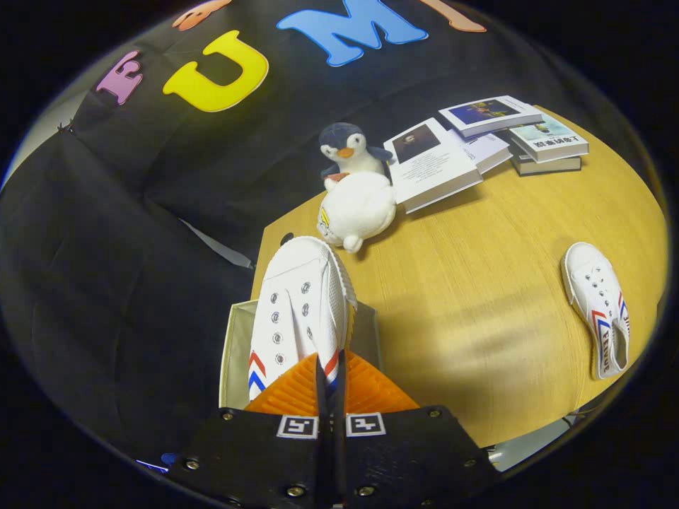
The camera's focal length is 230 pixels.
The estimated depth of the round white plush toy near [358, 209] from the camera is 42.9 centimetres.
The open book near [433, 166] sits 38.8 centimetres from the camera.
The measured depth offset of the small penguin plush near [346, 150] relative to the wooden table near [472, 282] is 13.2 centimetres.
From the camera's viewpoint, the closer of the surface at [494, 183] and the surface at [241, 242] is the surface at [494, 183].
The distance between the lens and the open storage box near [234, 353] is 31.3 centimetres.
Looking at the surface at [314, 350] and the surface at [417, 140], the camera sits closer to the surface at [314, 350].
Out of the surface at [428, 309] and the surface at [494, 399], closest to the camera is the surface at [494, 399].
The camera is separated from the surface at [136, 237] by 63.3 centimetres.
